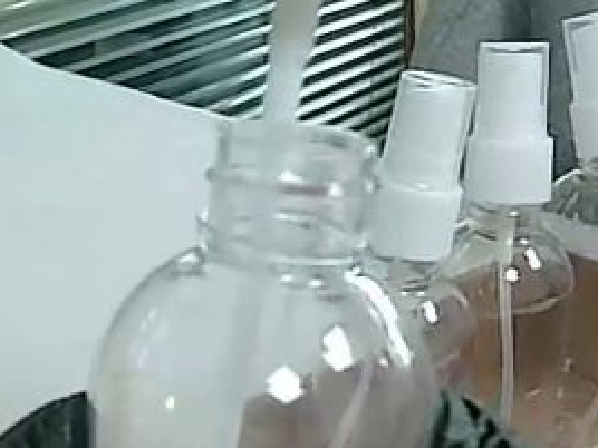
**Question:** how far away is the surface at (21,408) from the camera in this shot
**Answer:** around 37.7 centimetres

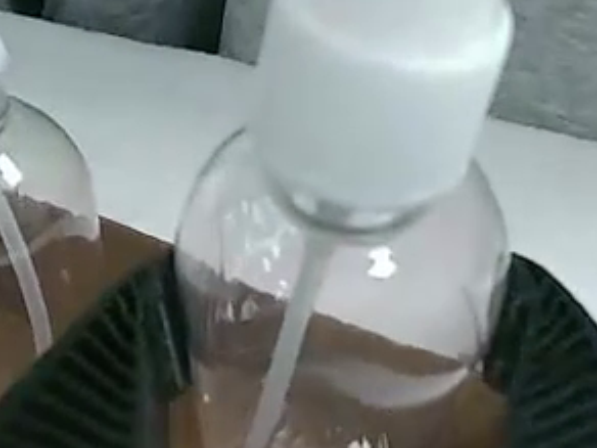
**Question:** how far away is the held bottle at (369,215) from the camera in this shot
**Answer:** around 10.7 centimetres

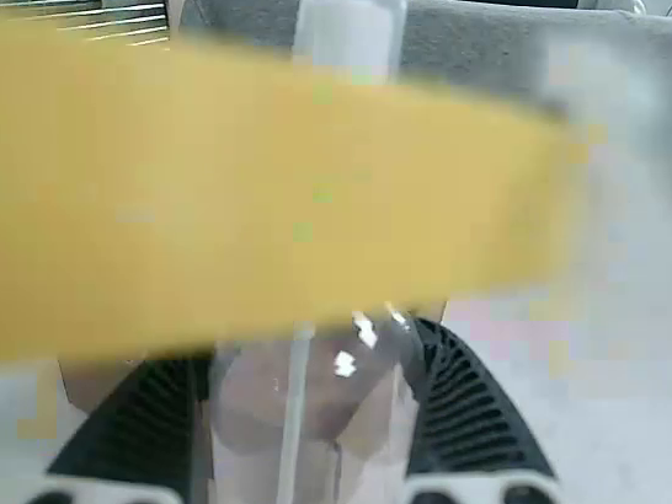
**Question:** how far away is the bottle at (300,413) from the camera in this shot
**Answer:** around 10.6 centimetres

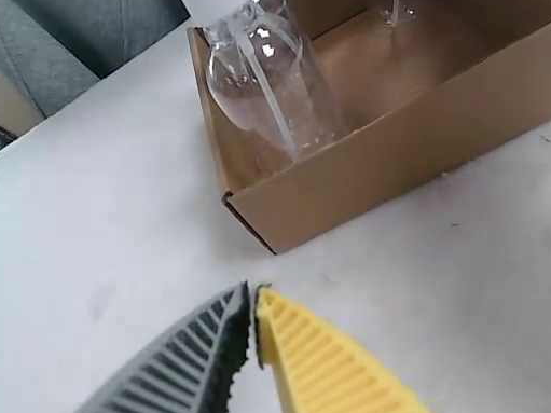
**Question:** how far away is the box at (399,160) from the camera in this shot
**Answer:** around 22.1 centimetres

